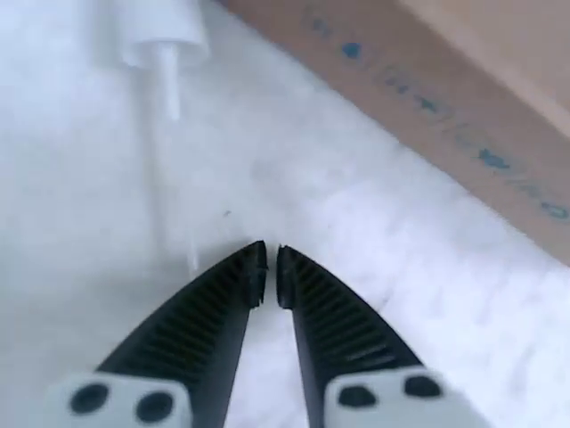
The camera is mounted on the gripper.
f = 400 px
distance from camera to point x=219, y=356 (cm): 9
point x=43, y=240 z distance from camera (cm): 12
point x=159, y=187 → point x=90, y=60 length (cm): 4
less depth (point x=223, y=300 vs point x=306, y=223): point x=223, y=300
